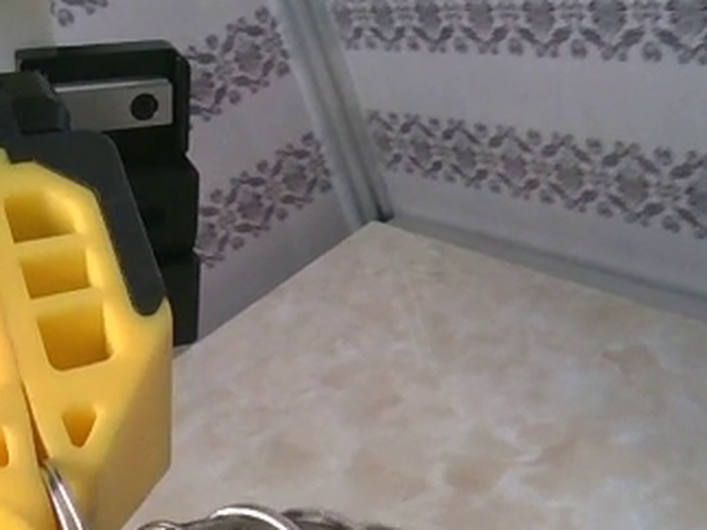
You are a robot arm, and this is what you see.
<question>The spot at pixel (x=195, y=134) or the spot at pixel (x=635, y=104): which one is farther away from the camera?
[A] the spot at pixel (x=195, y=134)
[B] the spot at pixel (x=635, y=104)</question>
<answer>[A] the spot at pixel (x=195, y=134)</answer>
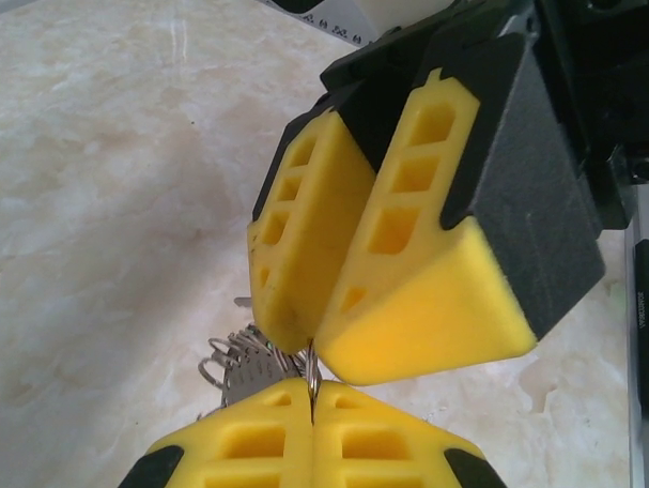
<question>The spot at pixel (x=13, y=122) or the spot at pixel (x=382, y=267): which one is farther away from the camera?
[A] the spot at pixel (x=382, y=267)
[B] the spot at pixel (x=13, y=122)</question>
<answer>[B] the spot at pixel (x=13, y=122)</answer>
